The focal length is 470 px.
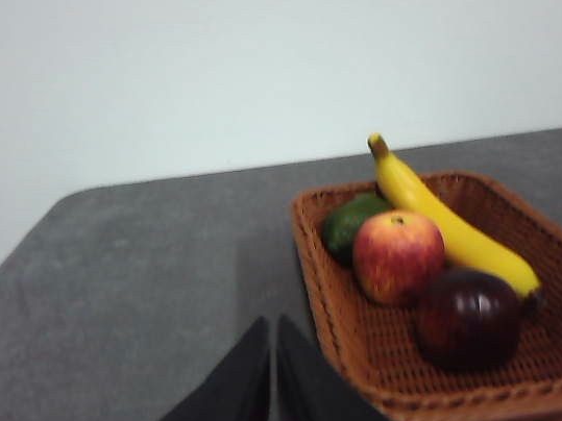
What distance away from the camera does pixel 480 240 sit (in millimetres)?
372

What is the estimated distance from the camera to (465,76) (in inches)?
28.45

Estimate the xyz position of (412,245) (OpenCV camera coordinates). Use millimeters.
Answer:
(94, 25, 342)

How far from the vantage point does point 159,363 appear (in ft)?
1.168

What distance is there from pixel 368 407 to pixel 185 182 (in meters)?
0.663

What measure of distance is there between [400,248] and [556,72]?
567 mm

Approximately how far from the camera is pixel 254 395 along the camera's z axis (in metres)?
0.091

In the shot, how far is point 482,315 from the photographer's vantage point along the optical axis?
0.279 meters

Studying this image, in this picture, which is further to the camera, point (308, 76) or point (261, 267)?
point (308, 76)

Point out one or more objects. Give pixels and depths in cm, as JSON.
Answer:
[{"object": "green fruit", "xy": [350, 223], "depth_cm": 41.1}, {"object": "red-orange round fruit", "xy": [396, 256], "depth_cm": 34.2}, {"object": "brown wicker basket", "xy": [558, 388], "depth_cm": 22.2}, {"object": "plum", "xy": [467, 318], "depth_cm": 28.0}, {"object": "yellow banana", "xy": [447, 227], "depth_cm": 39.3}]

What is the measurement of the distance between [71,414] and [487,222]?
0.370m

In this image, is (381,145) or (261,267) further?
(261,267)

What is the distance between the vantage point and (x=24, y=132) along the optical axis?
0.688 m

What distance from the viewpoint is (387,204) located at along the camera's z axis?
1.414 ft

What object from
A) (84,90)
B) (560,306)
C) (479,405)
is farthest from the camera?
(84,90)

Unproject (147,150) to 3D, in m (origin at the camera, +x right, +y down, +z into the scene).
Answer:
(-0.203, -0.091, 0.720)

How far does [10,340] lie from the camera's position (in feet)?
1.309

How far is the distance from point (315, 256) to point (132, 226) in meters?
0.316
